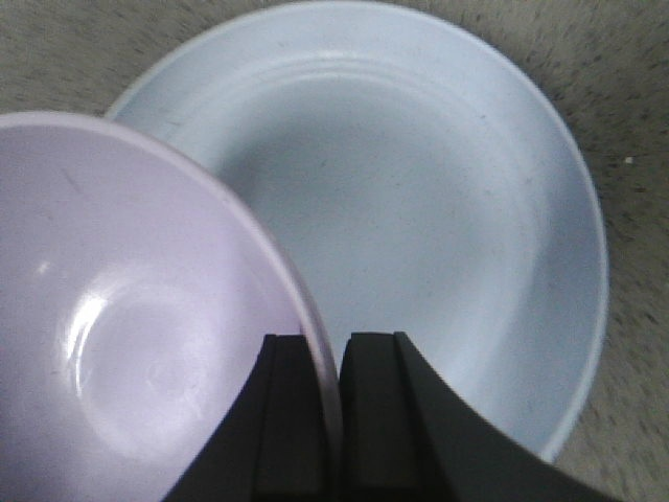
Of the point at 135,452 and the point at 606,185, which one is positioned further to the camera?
the point at 606,185

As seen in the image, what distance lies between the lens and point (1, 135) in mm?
119

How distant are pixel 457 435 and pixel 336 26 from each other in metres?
0.201

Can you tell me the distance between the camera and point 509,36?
251mm

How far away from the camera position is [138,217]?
5.77 inches

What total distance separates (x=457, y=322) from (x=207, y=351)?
4.17 inches

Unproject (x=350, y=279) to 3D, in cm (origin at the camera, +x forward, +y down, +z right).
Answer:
(22.2, 1.9, 0.7)

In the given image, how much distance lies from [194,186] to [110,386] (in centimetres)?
7.8

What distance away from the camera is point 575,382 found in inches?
7.37

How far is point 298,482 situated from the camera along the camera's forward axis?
6.8 cm

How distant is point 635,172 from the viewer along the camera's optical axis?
22.6 centimetres

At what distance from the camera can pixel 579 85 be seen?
240 mm

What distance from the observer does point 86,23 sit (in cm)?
29.7

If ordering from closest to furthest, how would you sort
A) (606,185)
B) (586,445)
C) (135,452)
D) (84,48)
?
(135,452) → (586,445) → (606,185) → (84,48)

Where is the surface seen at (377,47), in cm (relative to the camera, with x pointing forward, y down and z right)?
(23.4, -8.4, 1.9)

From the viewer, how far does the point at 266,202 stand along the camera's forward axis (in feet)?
0.769

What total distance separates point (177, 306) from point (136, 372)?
2.5cm

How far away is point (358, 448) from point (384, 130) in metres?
0.179

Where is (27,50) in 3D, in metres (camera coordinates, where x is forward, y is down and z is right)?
(0.299, -0.106, -0.176)

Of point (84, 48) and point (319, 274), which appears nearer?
point (319, 274)

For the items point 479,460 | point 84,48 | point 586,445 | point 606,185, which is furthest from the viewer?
point 84,48
